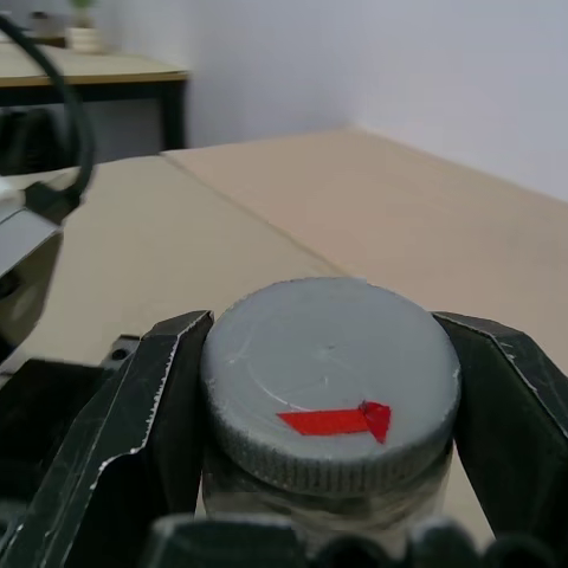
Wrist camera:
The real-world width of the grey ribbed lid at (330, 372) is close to 0.042 m.
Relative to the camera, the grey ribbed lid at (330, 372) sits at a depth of 0.079 m.
